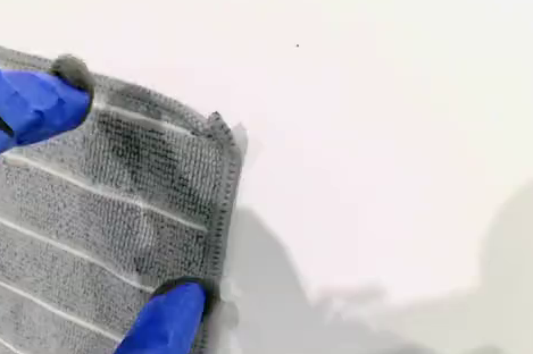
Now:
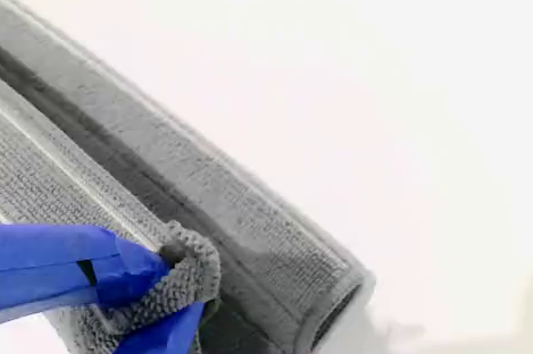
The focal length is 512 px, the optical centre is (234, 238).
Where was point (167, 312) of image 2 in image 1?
moved
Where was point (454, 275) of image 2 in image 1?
out of view
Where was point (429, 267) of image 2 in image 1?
out of view
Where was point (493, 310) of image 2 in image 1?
out of view
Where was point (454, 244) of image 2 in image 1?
out of view
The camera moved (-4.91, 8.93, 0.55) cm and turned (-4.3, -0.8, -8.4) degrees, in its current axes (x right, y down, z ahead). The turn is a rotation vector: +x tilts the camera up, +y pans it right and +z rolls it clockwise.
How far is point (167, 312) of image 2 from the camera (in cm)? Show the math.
In image 1: it moved, so can't triangulate
Estimated depth ≈ 12.9 cm
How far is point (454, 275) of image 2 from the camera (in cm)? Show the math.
In image 1: out of view, so can't triangulate
Estimated depth ≈ 17.1 cm
